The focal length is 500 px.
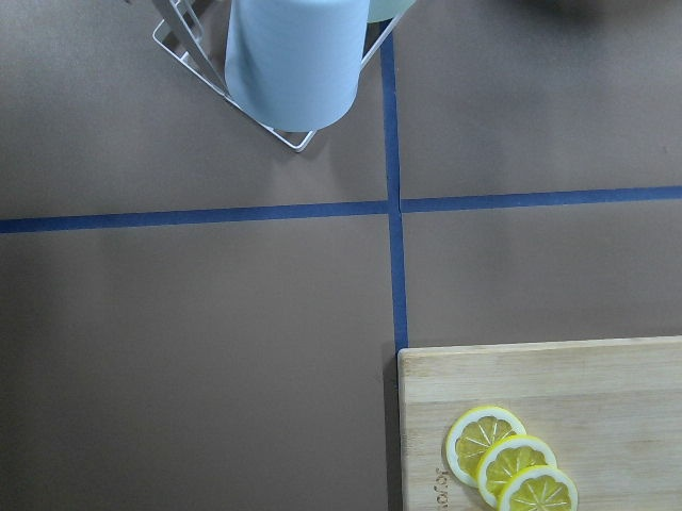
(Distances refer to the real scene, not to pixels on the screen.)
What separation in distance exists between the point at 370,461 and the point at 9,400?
26.9 centimetres

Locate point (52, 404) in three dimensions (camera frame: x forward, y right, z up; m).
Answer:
(0.363, -0.212, -0.107)

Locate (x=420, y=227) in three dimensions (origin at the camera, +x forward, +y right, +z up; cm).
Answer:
(36.8, 5.9, 2.3)

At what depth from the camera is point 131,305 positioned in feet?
1.193

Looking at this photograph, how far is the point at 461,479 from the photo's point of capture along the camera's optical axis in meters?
0.352

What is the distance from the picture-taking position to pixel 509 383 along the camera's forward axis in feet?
1.169

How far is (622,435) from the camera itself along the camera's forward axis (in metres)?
0.359

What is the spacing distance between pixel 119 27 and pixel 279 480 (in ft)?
1.163

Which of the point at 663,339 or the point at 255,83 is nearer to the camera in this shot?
the point at 255,83

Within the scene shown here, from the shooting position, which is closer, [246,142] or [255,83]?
[255,83]

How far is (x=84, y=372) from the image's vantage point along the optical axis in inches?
14.29

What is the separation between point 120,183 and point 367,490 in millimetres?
290

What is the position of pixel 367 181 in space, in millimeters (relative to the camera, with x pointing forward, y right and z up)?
(367, 19, 57)

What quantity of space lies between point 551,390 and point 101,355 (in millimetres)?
328

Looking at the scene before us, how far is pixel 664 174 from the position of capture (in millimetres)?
371

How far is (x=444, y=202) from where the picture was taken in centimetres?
36.9

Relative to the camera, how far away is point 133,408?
36.4 cm

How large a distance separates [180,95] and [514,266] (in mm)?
277

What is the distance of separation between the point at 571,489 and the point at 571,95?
0.942 ft

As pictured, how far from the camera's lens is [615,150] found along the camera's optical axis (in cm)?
37.1
